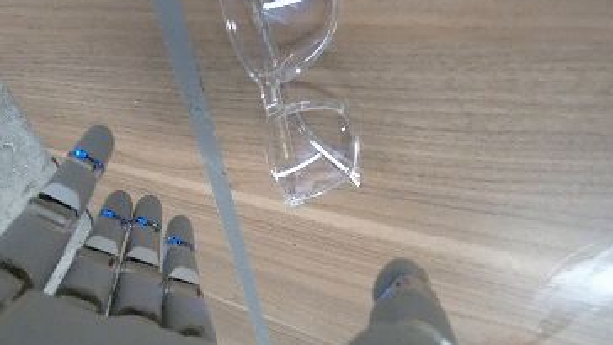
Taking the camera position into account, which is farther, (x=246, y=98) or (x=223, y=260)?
(x=223, y=260)

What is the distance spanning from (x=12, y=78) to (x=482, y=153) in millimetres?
359

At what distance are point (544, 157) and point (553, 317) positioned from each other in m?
0.11

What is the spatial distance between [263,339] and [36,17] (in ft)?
1.24

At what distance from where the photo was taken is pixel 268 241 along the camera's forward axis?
12.16 inches

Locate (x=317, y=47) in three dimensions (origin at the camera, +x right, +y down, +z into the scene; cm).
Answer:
(0.2, -5.4, 19.7)

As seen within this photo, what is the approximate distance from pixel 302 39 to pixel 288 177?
8.0 cm

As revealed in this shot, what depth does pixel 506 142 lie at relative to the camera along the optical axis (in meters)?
0.20

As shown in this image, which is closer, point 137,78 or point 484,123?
point 484,123

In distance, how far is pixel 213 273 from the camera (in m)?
0.38

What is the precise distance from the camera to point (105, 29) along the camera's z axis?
0.23 m

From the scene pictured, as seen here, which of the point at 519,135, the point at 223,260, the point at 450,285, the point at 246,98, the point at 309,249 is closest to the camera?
the point at 519,135

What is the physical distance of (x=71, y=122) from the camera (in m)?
0.30

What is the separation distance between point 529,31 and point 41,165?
0.40m

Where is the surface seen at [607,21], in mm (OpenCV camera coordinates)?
(95, -44, 164)

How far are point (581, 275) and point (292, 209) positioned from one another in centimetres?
15.6

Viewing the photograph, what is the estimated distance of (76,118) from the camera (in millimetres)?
297

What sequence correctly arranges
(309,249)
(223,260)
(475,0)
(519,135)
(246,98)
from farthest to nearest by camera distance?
(223,260) → (309,249) → (246,98) → (519,135) → (475,0)

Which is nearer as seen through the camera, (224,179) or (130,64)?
(130,64)

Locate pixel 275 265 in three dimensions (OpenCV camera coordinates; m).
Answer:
(-0.028, 0.075, 0.325)

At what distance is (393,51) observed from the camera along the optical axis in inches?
7.43

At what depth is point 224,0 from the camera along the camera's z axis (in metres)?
0.20

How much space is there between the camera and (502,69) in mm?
181
